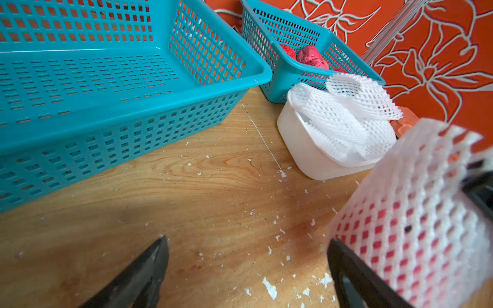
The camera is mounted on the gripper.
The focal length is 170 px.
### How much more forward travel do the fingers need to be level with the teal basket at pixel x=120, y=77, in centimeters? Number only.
21.0

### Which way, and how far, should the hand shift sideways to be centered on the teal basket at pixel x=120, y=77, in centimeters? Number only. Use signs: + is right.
-19.0

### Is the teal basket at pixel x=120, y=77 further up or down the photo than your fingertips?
up

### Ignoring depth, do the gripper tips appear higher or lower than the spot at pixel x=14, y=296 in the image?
higher

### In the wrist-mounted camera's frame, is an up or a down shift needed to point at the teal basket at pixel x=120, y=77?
up

